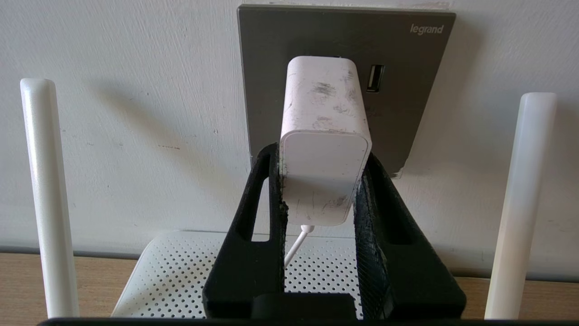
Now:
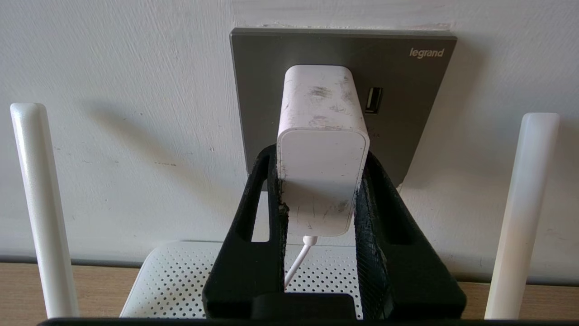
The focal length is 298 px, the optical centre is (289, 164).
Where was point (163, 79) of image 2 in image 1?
[171, 57]
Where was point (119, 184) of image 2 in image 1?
[122, 169]
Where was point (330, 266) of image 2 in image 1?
[331, 257]
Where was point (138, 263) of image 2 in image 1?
[137, 255]
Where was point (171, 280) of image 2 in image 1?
[170, 268]
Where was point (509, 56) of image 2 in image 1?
[507, 36]
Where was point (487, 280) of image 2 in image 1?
[488, 277]
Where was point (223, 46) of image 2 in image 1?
[230, 24]
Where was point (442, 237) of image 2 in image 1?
[443, 228]
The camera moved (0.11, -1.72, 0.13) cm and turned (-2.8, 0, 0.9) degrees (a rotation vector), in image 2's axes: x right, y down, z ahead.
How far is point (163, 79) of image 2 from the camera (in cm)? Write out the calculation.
In image 1: (171, 57)
Lens distortion: small
With the camera's turn undone = (171, 57) rotated by (2.8, 0, -0.9) degrees = (167, 42)
Parallax in y = 42 − 79 = -37 px
Pixels from centre = 42 − 164 = -122 px
Depth = (focal length × move down − pixels from centre × move ahead) / parallax = (298 × (-1.72) − (-122) × 0.13) / (-37) = (-512.56 − (-15.86)) / (-37) = -496.7 / (-37) = 13.4 cm
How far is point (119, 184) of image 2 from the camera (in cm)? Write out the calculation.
In image 1: (122, 169)
Lens distortion: small
With the camera's turn undone = (122, 169) rotated by (2.8, 0, -0.9) degrees = (122, 157)
Parallax in y = 157 − 184 = -27 px
Pixels from centre = 157 − 164 = -7 px
Depth = (focal length × move down − pixels from centre × move ahead) / parallax = (298 × (-1.72) − (-7) × 0.13) / (-27) = (-512.56 − (-0.91)) / (-27) = -511.65 / (-27) = 18.9 cm
